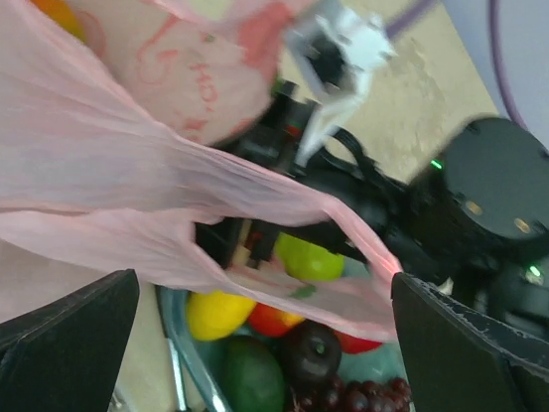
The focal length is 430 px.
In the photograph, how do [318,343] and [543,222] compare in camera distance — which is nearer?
[543,222]

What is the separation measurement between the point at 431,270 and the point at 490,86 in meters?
0.57

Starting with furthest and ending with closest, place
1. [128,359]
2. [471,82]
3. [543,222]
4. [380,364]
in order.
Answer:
[471,82]
[380,364]
[128,359]
[543,222]

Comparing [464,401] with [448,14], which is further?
[448,14]

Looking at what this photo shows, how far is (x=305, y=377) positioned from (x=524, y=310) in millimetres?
221

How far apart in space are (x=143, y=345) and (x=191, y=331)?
0.154ft

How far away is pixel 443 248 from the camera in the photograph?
211 mm

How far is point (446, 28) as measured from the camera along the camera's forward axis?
668 millimetres

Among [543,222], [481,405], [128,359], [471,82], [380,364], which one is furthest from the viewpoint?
[471,82]

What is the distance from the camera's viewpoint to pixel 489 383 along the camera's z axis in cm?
7.8

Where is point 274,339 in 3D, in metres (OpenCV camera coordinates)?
(0.000, 0.129, 0.411)

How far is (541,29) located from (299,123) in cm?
56.3

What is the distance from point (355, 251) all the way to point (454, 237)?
70mm

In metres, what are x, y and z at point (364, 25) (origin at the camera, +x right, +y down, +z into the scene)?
(0.039, -0.077, 0.181)

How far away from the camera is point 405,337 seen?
0.13 m

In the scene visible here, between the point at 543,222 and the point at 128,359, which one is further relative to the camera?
the point at 128,359

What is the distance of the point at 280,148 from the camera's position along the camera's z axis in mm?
225

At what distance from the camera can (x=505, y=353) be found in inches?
3.09

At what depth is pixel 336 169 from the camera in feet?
0.82

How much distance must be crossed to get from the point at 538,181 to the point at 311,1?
13.1 centimetres

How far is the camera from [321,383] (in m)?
0.39

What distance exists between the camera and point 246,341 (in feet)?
1.27

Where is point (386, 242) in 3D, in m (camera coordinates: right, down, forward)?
(0.064, 0.021, 0.240)
